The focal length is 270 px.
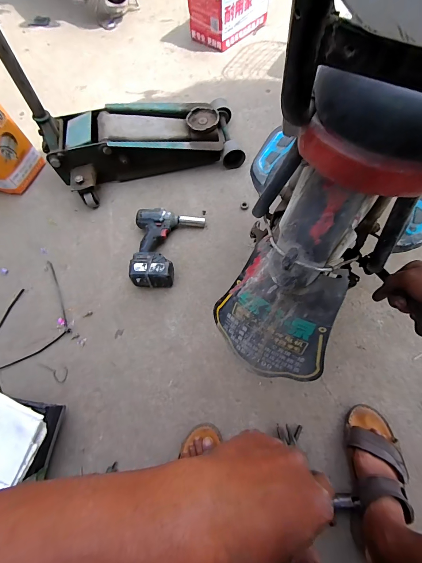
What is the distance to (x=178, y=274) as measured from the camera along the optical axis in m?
0.771

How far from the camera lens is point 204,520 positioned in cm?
15.3

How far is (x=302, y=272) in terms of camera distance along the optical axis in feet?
1.197

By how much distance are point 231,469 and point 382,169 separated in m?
0.248

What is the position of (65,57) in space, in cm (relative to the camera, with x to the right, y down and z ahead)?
(-62.2, -95.5, 115.4)

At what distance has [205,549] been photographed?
5.74 inches

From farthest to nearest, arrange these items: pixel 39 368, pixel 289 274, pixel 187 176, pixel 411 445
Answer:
pixel 187 176 → pixel 39 368 → pixel 411 445 → pixel 289 274

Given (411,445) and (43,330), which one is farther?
(43,330)

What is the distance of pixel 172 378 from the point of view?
2.170 feet

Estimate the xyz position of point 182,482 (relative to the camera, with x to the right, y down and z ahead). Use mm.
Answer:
(-18, 125, 168)

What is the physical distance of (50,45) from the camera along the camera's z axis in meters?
1.180

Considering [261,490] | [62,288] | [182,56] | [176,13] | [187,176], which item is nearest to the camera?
[261,490]

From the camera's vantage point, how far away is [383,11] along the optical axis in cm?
11.9

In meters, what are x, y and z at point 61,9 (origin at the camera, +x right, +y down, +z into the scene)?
(-0.701, -1.279, 1.272)

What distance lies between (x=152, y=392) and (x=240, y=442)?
492 millimetres

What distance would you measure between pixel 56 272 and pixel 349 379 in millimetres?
824

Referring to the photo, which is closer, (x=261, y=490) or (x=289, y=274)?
(x=261, y=490)

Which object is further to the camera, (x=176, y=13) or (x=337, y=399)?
(x=176, y=13)

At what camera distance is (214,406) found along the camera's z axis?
2.075ft

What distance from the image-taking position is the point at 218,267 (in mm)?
799

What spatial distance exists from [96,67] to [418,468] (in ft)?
5.498

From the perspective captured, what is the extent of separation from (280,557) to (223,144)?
0.901 m

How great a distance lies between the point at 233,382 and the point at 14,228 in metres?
0.816
